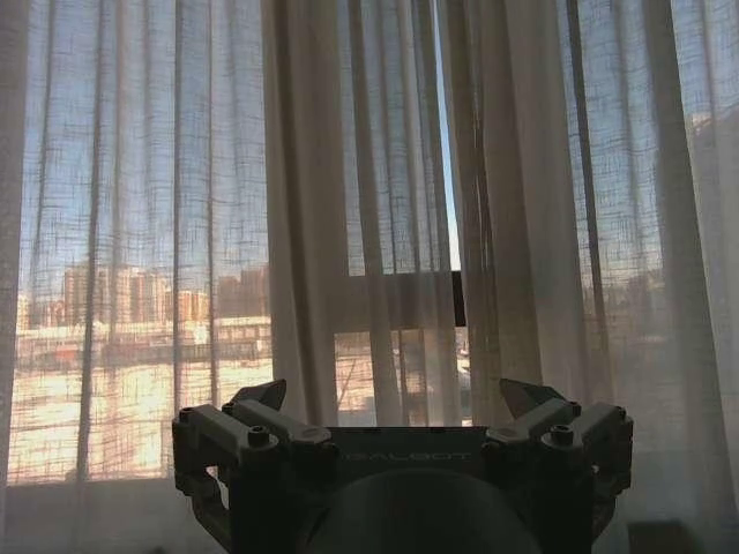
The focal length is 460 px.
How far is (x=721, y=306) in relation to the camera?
87.0 cm

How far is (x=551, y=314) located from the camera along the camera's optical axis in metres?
0.883

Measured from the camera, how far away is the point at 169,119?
0.929m

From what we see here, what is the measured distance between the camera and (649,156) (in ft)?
3.003

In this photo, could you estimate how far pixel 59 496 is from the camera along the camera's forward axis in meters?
0.824

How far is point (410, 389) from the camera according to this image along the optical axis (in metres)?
0.893

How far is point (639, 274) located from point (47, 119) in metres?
1.228

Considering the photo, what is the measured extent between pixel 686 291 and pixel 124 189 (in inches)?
44.23

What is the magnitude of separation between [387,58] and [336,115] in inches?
6.40

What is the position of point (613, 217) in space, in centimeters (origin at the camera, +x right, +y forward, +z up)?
(48.7, 90.9, 13.2)

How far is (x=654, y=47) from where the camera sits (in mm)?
921

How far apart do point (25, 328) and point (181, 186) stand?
399 millimetres

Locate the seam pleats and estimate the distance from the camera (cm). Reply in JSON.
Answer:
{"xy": [382, 208], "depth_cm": 93.0}

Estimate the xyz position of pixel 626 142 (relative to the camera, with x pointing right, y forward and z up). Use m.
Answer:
(0.521, 0.922, 0.287)

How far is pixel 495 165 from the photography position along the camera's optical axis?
0.897m
